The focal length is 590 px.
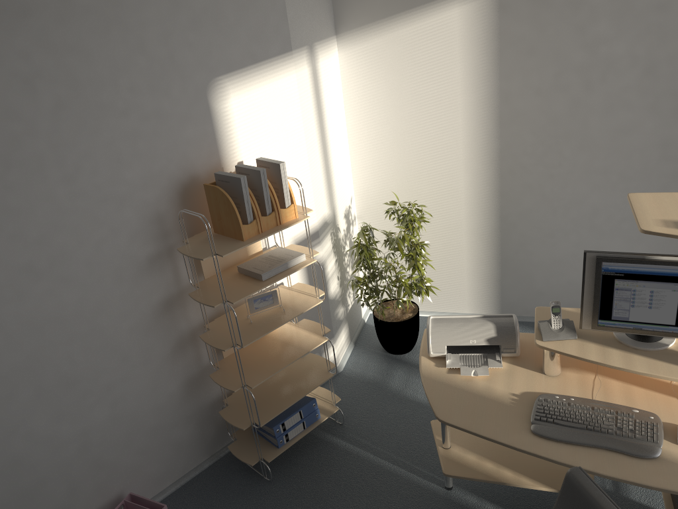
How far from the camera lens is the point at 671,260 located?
2321mm

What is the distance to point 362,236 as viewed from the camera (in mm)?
3708

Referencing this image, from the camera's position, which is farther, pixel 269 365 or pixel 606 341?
pixel 269 365

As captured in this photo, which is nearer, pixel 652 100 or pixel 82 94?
pixel 82 94

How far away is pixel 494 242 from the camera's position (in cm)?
423

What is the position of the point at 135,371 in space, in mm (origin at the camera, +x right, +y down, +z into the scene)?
(-1029, 591, 2969)

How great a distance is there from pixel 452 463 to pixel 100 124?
7.42 ft

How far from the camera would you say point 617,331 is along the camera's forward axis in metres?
2.52

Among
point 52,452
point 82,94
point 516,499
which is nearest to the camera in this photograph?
point 82,94

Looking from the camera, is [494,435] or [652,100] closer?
[494,435]

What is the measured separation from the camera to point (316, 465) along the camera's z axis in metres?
3.32

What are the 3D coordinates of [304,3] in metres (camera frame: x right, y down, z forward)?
(-0.20, -1.45, 3.41)

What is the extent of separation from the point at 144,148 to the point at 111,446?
1.49 metres

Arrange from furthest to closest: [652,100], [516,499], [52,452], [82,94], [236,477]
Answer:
[652,100]
[236,477]
[516,499]
[52,452]
[82,94]

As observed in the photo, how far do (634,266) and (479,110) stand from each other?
181 centimetres

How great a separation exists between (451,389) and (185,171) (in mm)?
1657

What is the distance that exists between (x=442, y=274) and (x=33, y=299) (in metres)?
2.86

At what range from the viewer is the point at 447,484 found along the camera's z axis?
303 centimetres

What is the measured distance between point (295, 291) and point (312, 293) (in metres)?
0.11

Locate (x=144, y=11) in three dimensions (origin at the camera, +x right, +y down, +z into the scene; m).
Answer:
(-0.87, -1.08, 2.62)

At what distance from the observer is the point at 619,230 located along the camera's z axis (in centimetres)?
393

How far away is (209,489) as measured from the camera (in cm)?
325

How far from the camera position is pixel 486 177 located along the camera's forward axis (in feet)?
13.3
